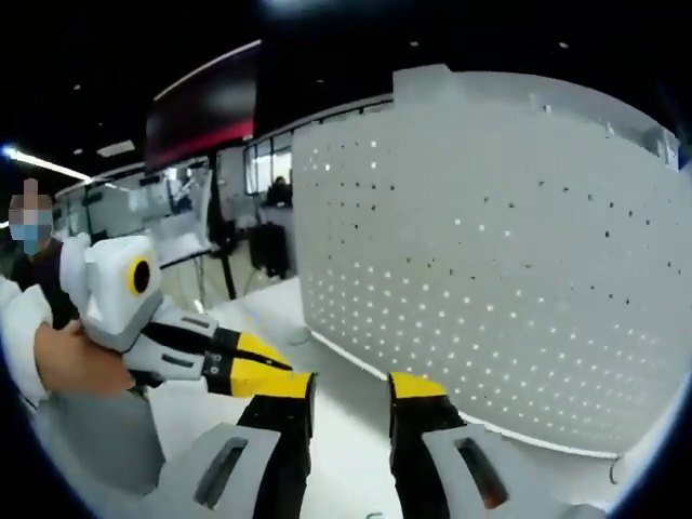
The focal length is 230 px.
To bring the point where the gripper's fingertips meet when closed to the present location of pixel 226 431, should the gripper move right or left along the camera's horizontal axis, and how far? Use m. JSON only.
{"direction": "left", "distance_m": 0.054}

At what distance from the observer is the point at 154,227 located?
9.341 ft

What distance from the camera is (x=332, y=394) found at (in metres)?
0.31

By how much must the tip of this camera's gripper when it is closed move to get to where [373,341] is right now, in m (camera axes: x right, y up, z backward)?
(0.024, -0.055, -0.202)

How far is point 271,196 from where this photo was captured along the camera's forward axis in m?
2.79

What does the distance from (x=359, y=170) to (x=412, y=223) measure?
0.09 m

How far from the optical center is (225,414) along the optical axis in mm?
248

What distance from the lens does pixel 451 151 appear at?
0.598 feet

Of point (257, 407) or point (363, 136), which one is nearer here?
point (257, 407)

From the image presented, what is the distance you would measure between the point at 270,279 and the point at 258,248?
1.433 ft

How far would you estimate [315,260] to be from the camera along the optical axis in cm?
37.1

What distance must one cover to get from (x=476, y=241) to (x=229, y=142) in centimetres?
66.0

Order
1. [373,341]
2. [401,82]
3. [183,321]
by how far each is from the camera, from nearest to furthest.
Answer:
[183,321] → [373,341] → [401,82]

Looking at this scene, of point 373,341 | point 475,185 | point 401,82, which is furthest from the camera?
point 401,82

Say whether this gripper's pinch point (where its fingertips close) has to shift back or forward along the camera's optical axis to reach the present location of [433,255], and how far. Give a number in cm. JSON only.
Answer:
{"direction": "forward", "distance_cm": 10.2}

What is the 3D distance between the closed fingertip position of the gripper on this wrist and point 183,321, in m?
0.15

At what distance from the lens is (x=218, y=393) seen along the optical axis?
129 mm

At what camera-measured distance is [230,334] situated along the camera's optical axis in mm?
162

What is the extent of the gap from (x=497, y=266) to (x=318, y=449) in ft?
0.96

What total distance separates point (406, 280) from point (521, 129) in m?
0.21

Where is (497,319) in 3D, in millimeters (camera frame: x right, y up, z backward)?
(151, -53, -195)

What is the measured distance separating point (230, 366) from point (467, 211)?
23.6 centimetres

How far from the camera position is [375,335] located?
323 mm

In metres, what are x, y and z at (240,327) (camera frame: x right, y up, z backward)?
(-0.243, -0.133, -0.456)

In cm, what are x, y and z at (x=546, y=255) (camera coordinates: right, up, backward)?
(17.4, 1.0, -14.7)

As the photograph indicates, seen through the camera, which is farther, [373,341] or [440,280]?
[373,341]
